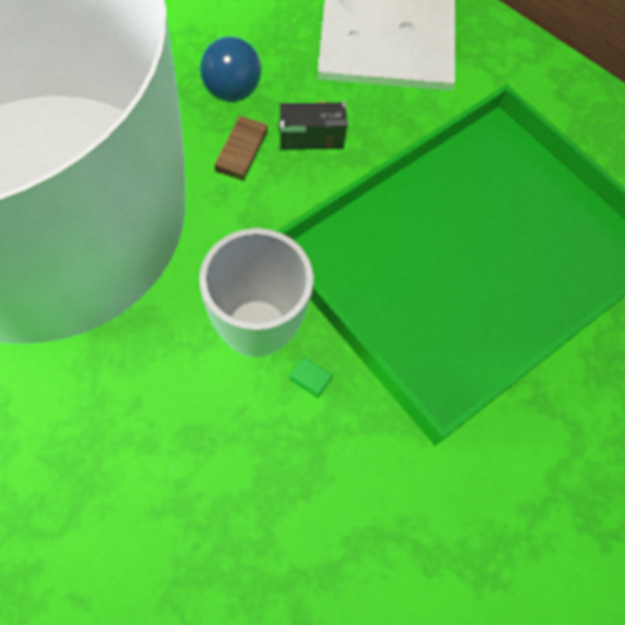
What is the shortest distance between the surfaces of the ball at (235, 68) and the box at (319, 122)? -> 3.1 cm
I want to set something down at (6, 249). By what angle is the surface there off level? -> 89 degrees
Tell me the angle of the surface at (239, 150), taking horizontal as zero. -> 0 degrees
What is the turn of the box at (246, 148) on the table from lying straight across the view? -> 70 degrees
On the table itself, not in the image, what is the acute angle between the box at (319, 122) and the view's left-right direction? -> 3 degrees
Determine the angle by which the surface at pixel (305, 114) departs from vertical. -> 90 degrees
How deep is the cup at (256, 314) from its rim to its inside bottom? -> 7.9 cm
